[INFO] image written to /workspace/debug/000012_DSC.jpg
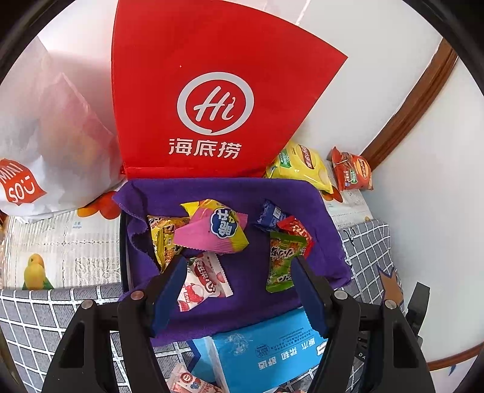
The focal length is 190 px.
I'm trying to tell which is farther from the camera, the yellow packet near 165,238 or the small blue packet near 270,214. the small blue packet
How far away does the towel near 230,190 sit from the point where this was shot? 29.6 centimeters
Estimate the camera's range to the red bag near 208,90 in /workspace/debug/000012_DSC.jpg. 15.8 centimeters
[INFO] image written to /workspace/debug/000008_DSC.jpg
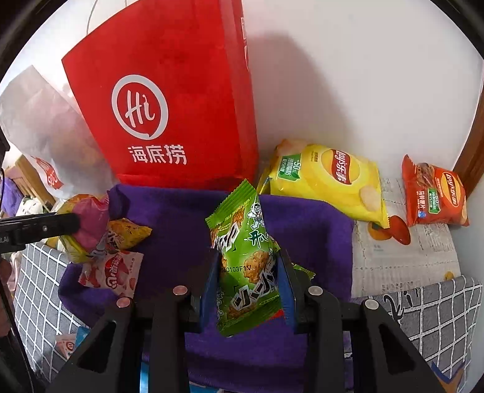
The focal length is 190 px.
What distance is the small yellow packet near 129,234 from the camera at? 21.2 centimeters
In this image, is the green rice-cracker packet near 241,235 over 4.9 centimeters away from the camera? yes
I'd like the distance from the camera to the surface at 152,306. 6.7 centimeters
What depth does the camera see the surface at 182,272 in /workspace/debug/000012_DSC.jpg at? 10.5 centimeters
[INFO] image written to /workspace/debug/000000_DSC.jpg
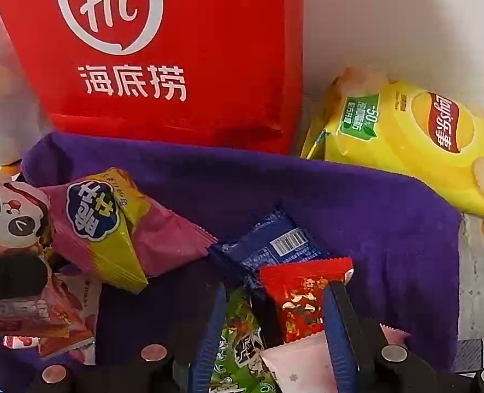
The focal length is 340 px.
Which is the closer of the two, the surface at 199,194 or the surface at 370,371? the surface at 370,371
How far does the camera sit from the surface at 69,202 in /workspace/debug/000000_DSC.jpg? 18.2 centimeters
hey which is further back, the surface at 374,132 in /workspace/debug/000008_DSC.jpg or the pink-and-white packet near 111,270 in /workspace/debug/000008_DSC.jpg the surface at 374,132 in /workspace/debug/000008_DSC.jpg
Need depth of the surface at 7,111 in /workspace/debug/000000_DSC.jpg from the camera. 26.7 centimeters
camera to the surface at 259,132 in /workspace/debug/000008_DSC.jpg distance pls 30.1 centimeters
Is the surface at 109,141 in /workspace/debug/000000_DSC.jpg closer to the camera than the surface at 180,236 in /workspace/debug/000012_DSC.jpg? no
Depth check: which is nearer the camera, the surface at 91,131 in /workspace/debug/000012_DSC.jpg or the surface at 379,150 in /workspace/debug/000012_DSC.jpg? the surface at 91,131 in /workspace/debug/000012_DSC.jpg
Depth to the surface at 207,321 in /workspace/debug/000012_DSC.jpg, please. 18.9 centimeters
